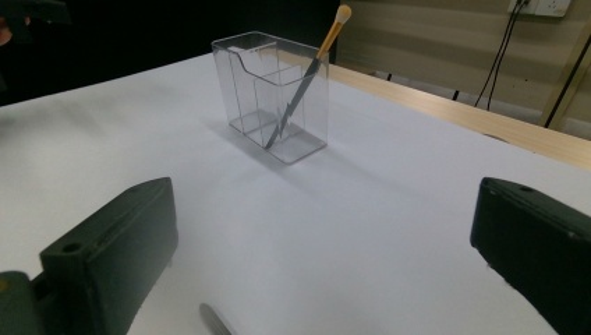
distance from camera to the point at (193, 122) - 395 mm.
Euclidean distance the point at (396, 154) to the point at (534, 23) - 1146 mm.
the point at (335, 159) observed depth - 309 mm.
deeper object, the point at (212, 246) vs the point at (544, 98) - The point at (544, 98).
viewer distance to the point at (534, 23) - 1045 mm.
